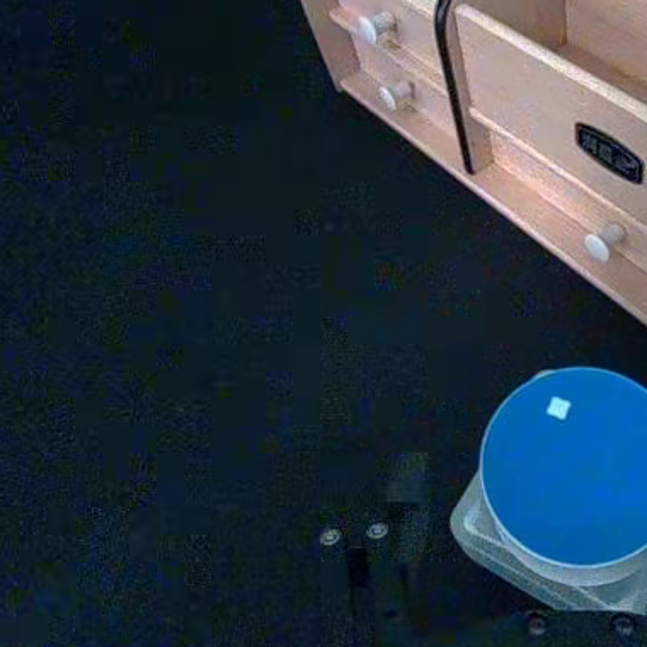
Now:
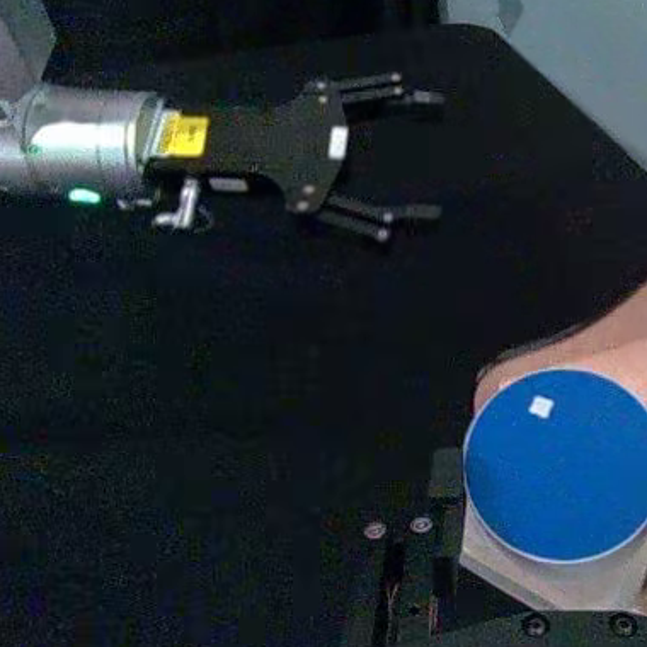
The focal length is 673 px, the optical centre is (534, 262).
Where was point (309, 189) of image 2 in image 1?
out of view
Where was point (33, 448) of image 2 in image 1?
out of view
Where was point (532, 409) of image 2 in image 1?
moved
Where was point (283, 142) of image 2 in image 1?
out of view
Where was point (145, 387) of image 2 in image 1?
out of view
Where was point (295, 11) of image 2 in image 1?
out of view
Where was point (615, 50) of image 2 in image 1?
out of view
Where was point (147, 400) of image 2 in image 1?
out of view
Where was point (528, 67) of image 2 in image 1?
out of view
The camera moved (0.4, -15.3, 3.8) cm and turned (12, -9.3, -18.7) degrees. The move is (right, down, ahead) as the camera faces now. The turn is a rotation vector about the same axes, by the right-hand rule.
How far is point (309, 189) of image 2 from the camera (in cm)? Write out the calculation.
In image 1: out of view, so can't triangulate
Depth ≈ 33.8 cm
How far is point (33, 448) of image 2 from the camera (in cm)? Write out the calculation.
In image 1: out of view, so can't triangulate
Depth ≈ 35.8 cm
